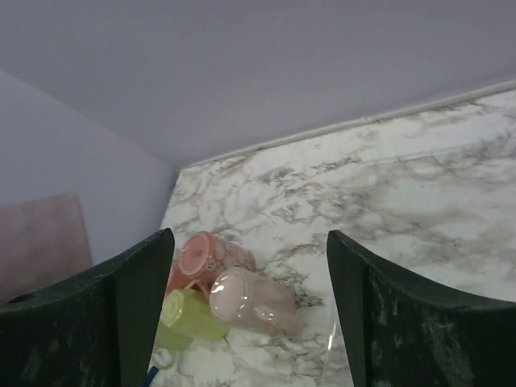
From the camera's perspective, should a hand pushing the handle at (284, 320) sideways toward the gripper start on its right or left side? right
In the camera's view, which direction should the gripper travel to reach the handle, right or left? right
